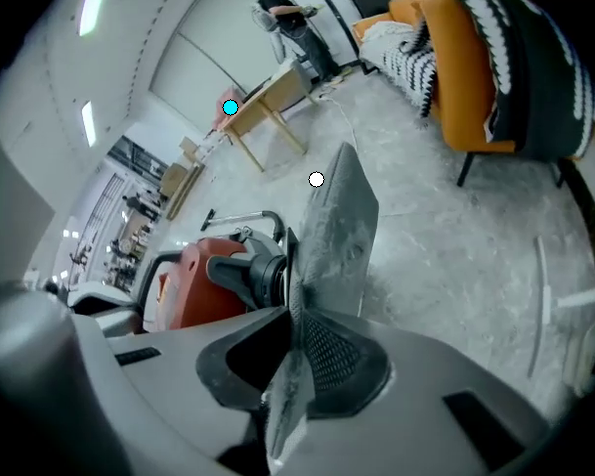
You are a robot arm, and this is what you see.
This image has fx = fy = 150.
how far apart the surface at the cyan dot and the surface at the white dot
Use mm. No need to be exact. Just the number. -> 2744
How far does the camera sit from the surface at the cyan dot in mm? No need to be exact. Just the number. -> 1998
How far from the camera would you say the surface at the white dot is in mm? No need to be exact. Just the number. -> 747
